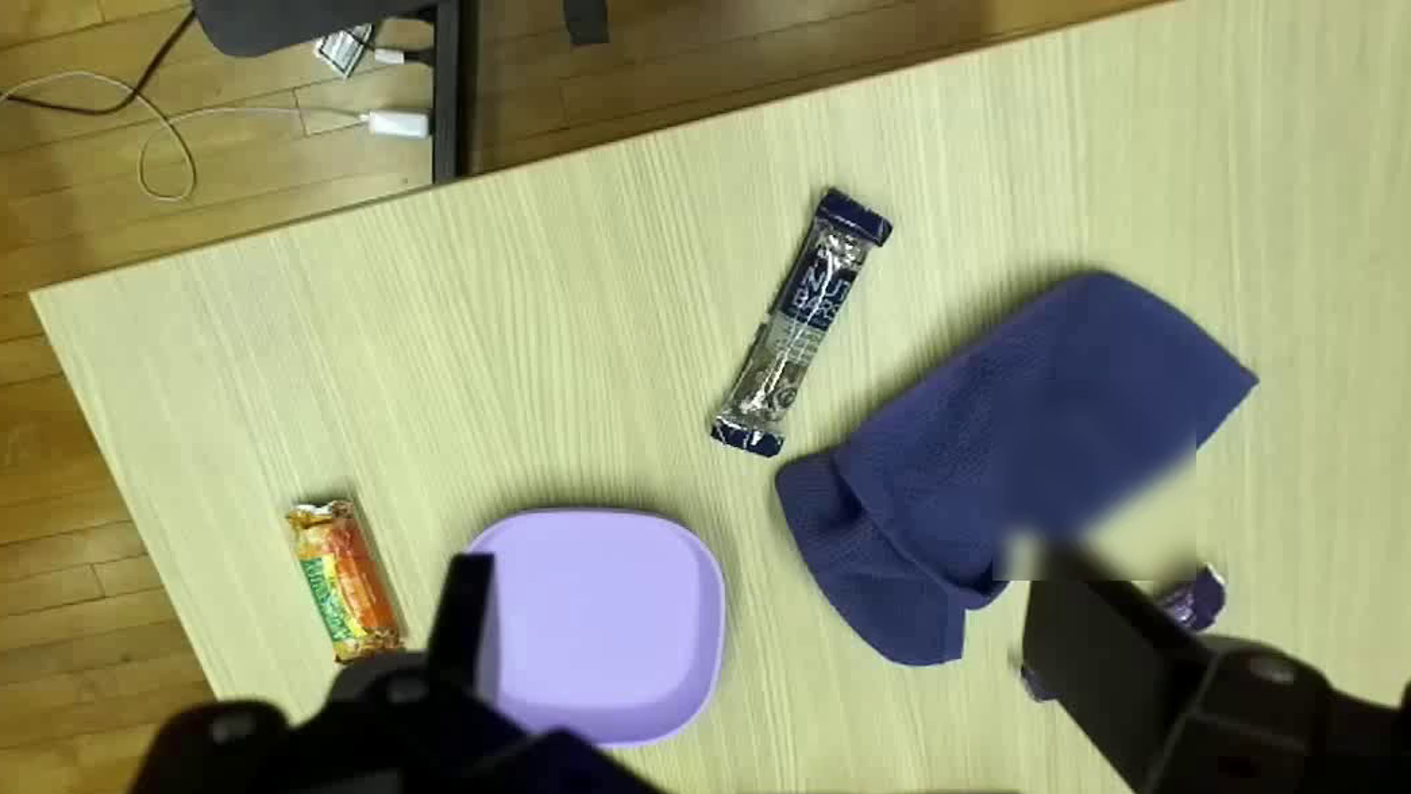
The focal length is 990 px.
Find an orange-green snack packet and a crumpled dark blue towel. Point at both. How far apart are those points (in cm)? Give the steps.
Orange-green snack packet: pixel (343, 585), depth ≈ 65.6 cm
Crumpled dark blue towel: pixel (948, 459), depth ≈ 60.3 cm
Gap across the image ≈ 39.1 cm
Depth gap = 65.6 - 60.3 = 5.3 cm
Total distance = √(gap across the image² + depth gap²) = √(39.1² + 5.3²) = 39.5 cm
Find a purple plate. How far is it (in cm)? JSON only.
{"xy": [598, 620], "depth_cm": 69.5}
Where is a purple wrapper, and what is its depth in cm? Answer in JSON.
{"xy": [1196, 600], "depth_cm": 66.4}
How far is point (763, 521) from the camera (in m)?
0.667
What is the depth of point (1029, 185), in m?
0.582
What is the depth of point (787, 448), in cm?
64.7
